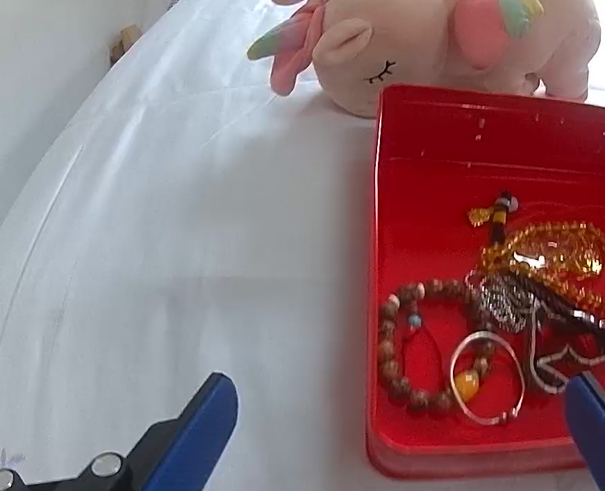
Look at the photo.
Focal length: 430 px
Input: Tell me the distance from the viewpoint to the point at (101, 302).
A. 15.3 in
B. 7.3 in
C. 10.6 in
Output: C. 10.6 in
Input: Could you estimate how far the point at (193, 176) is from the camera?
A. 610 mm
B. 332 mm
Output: B. 332 mm
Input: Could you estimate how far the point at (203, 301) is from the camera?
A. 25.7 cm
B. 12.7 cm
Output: A. 25.7 cm
